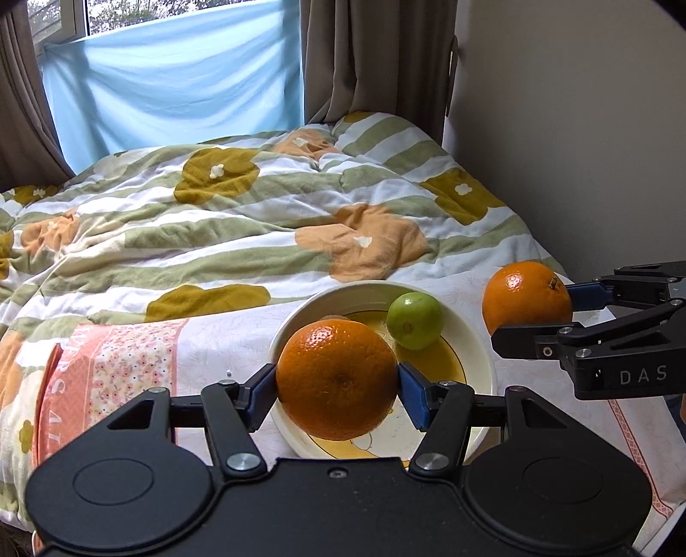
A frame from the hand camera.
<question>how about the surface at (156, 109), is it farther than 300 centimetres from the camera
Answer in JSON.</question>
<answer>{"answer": false}</answer>
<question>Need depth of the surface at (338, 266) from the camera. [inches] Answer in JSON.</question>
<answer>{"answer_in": 25.3}</answer>
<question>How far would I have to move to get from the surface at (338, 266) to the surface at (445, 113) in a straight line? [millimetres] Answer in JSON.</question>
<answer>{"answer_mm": 1043}</answer>
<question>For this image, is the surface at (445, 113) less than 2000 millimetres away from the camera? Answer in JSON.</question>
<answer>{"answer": true}</answer>
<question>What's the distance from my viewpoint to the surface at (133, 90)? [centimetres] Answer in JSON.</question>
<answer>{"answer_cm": 94.7}</answer>
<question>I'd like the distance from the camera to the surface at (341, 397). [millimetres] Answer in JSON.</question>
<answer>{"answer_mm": 129}</answer>
